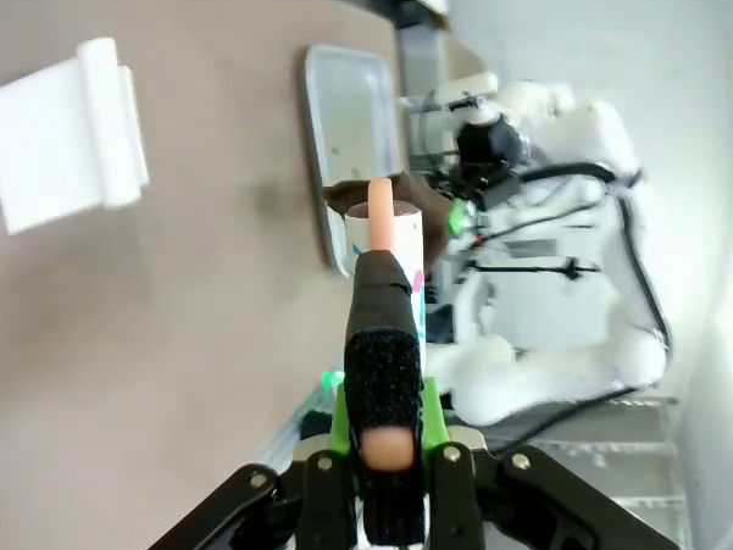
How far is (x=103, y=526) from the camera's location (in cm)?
29.8

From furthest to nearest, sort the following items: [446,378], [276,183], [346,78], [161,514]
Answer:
1. [446,378]
2. [346,78]
3. [276,183]
4. [161,514]

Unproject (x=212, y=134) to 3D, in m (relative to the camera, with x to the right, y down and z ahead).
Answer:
(-0.165, -0.152, 0.439)

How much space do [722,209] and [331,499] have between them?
3.65 m

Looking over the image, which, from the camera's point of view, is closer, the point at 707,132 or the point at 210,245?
the point at 210,245

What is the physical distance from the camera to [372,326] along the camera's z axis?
104mm

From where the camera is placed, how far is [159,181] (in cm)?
37.8

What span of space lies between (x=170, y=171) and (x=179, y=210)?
0.131 feet

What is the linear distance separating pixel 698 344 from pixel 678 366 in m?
0.28

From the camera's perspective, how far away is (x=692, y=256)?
110.71 inches

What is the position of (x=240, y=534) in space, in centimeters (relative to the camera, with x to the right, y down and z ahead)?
(-2.9, 5.8, 8.5)

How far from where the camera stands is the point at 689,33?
2257 millimetres

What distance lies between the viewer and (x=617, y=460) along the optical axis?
2939 millimetres

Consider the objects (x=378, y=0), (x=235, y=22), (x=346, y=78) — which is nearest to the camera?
(x=235, y=22)

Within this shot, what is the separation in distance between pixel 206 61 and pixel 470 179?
331 millimetres

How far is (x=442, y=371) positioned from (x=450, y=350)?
0.07 m

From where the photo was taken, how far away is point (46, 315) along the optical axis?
0.897 ft

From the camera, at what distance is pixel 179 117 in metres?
0.39

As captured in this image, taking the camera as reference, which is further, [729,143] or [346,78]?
[729,143]

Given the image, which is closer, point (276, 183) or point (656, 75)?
point (276, 183)

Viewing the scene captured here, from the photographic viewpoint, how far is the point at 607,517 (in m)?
0.07

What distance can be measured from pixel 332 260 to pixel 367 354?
1.936ft

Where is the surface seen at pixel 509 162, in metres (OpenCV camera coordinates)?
(0.175, -0.140, 0.512)
